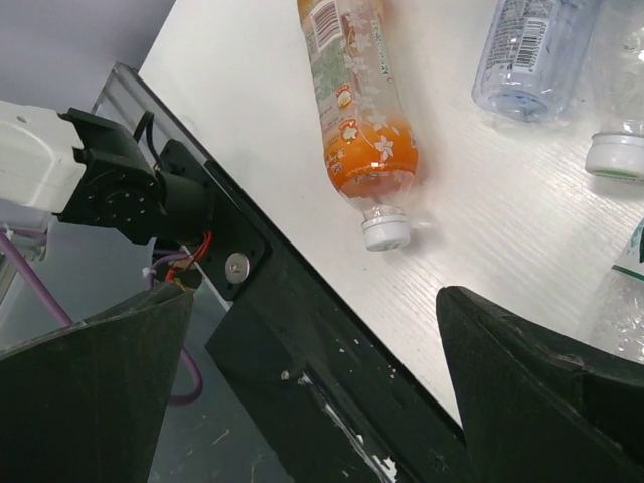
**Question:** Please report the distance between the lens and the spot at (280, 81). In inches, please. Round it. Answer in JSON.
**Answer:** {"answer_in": 16}

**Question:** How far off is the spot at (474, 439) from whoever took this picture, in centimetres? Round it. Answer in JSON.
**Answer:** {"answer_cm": 12}

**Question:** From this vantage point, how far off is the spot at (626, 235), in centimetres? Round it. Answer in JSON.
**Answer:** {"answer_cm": 24}

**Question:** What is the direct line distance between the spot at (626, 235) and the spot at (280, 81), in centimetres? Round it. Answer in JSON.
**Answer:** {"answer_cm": 31}

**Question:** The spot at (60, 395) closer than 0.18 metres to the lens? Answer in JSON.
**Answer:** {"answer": true}

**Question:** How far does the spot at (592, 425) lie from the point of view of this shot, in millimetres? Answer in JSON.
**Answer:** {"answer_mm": 66}

